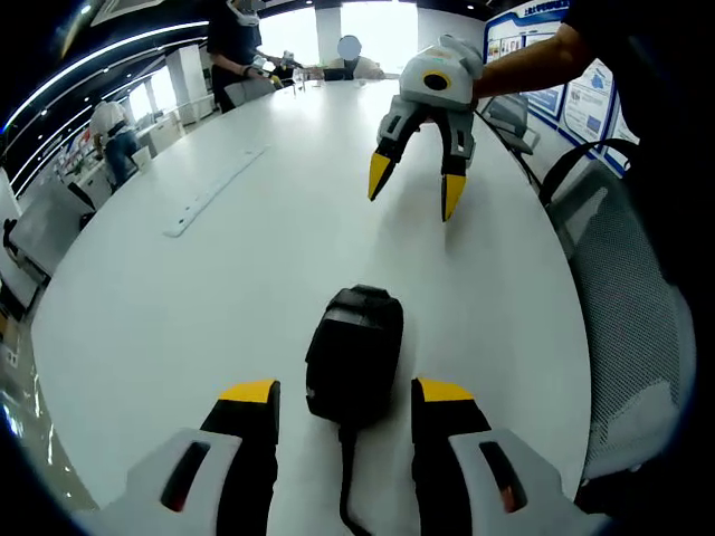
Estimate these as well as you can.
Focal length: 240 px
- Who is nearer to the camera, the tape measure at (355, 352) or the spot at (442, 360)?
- The tape measure at (355, 352).
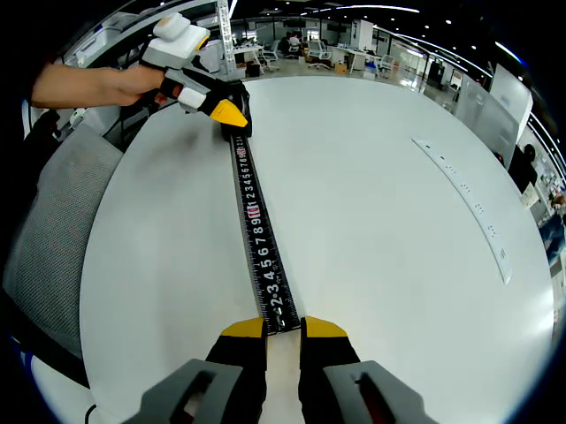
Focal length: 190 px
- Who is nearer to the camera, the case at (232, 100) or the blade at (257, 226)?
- The blade.
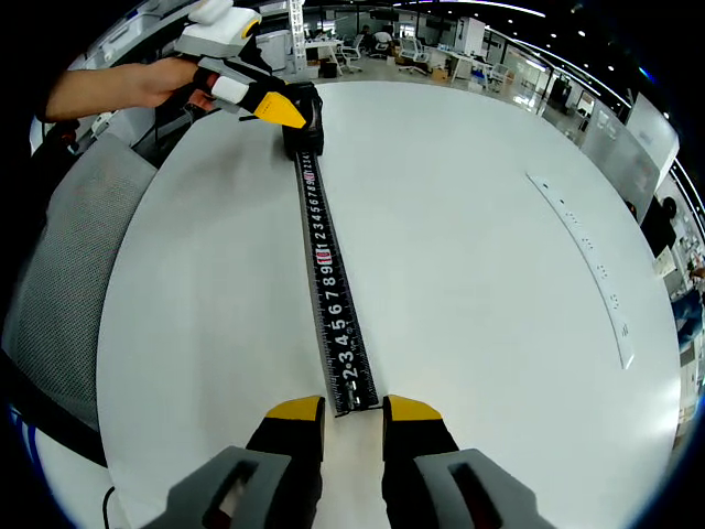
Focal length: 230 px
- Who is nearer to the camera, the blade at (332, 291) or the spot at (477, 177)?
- The blade at (332, 291).
